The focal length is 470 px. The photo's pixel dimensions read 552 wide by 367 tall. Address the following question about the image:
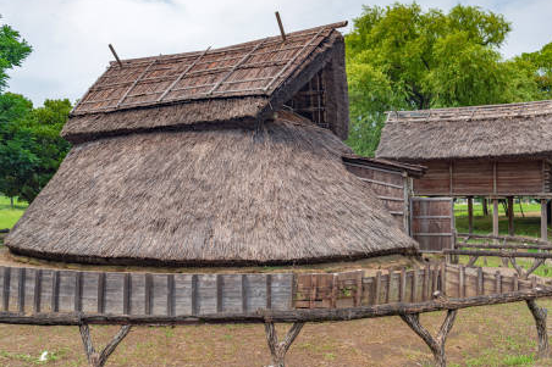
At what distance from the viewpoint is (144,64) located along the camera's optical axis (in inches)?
734

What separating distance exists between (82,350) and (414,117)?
24159mm

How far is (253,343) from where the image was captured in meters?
8.74

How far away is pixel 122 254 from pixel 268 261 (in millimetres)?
3203

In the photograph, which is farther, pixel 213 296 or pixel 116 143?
pixel 116 143

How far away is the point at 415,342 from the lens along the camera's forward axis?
28.6 feet

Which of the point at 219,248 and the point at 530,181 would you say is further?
the point at 530,181

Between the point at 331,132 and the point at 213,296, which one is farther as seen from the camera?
the point at 331,132

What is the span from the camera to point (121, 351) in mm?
8237

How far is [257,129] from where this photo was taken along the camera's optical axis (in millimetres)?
13451

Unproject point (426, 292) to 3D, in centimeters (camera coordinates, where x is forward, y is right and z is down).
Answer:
(1131, 361, 259)

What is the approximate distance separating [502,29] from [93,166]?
125 ft

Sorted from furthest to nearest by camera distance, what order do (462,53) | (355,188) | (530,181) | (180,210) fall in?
(462,53) → (530,181) → (355,188) → (180,210)

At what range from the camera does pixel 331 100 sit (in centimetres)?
1757

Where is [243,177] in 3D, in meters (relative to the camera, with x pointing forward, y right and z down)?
(12.18, -0.82, -0.16)

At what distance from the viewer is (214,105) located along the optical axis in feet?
45.8

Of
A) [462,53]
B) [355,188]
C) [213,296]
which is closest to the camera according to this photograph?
[213,296]

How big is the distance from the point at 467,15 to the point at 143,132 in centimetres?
3474

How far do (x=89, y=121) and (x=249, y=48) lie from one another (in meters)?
6.03

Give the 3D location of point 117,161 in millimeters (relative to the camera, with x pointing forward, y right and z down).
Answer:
(14136, -4645, -659)

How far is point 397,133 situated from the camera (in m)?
28.0

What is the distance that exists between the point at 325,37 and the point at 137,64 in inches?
317

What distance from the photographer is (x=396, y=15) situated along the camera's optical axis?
4059 cm
